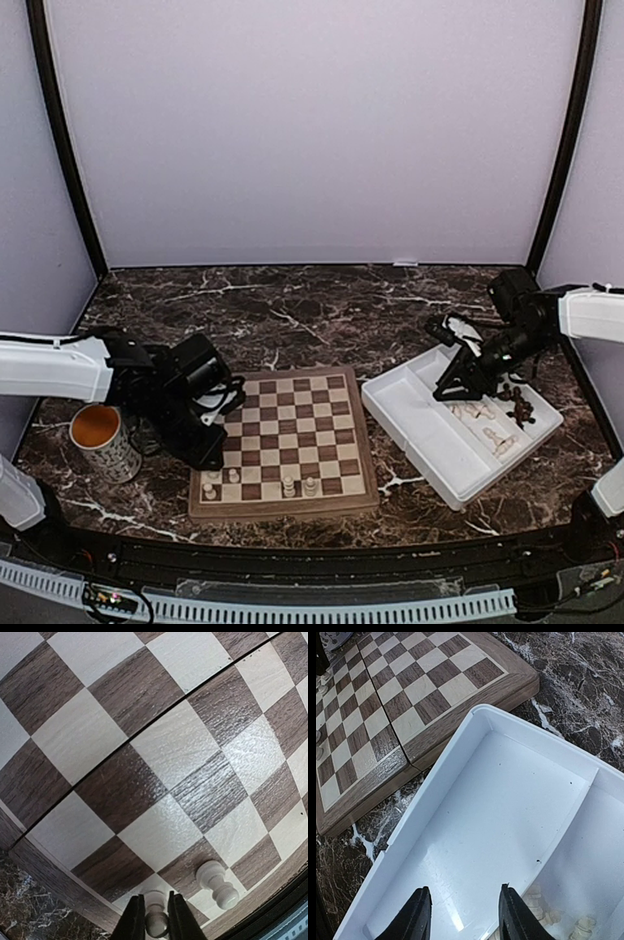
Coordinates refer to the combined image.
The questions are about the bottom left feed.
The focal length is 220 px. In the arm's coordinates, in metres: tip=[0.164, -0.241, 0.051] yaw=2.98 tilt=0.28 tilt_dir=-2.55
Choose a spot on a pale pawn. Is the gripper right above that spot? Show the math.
Pale pawn: pixel (154, 900)
Going straight down, the gripper lands at: (150, 884)
Offset right in the picture ≈ -0.002 m
Offset up in the picture ≈ 0.008 m (measured parallel to the ground, though from here the point appears below the landing spot)
Picture right, in the arm's axes = (cos(yaw), sin(yaw)) = (cos(2.98), sin(2.98)) = (-0.987, 0.161)
Picture up, in the arm's axes = (-sin(yaw), cos(yaw)) = (-0.161, -0.987)
Move = offset right × picture right + offset up × picture up = -0.002 × (-0.987, 0.161) + 0.008 × (-0.161, -0.987) = (0.001, -0.008) m
Goal = tip + move = (0.164, -0.241) + (0.001, -0.008) = (0.165, -0.249) m
Distance to move = √(0.001² + (-0.008)²) = 0.008 m
Lined up (within 0.02 m)? 0.008 < 0.02, so yes
